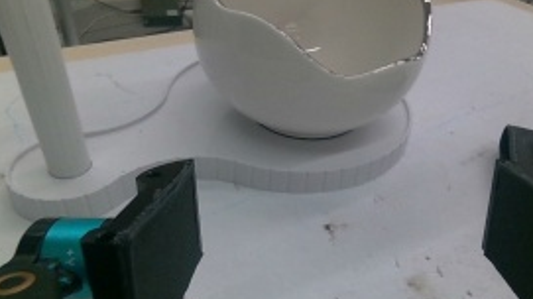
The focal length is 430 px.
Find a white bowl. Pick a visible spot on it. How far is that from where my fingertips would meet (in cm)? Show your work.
Where the fingertips would meet: pixel (341, 211), depth: about 11.4 cm
White bowl: pixel (311, 20), depth: about 30.3 cm
Ahead = object depth - fingertip depth = 30.3 - 11.4 = 18.9 cm
Right of the fingertips: about -0.5 cm
Down from the fingertips: about -12.3 cm
Distance = sqrt(ahead^2 + right^2 + down^2) = sqrt(18.9^2 + (-0.5)^2 + (-12.3)^2) = 22.6 cm
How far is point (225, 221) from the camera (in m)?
0.221
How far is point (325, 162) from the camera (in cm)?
24.7
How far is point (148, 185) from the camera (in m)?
0.088
